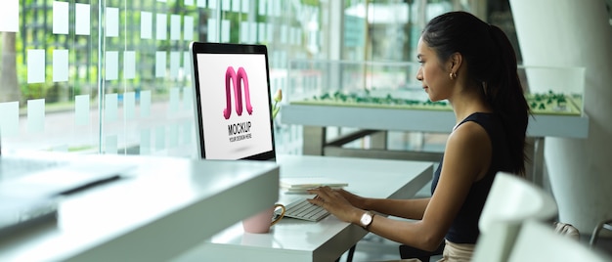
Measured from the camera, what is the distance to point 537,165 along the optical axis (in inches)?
190

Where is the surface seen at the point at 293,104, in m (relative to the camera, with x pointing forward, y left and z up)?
(5.28, 0.08, 0.17)

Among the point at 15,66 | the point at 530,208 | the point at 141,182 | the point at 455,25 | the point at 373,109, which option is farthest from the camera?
the point at 373,109

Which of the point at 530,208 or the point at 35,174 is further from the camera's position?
the point at 35,174

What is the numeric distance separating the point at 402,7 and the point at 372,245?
4031 millimetres

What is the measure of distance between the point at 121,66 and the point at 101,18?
0.90ft

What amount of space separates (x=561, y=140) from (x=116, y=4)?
11.9ft

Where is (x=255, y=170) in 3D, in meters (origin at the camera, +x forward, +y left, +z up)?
(1.25, 0.07, -0.06)

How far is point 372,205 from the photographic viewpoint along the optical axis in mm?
2430

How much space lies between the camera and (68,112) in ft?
10.0

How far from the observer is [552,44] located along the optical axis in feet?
18.9

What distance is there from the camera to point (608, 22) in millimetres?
5641

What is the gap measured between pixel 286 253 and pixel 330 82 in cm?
381

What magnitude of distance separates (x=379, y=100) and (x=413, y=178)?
2.26 metres

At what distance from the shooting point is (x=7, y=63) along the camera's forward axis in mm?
2682

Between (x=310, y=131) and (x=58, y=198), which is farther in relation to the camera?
(x=310, y=131)

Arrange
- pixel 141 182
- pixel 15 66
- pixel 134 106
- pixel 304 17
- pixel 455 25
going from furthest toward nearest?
pixel 304 17, pixel 134 106, pixel 15 66, pixel 455 25, pixel 141 182

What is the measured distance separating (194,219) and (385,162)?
2694mm

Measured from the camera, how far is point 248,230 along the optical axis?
79.7 inches

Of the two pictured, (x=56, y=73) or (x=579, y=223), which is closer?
(x=56, y=73)

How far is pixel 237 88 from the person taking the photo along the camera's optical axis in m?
2.36

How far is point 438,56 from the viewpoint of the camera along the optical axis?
2.28 meters

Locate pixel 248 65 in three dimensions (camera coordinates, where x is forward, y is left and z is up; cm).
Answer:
(248, 17, 19)
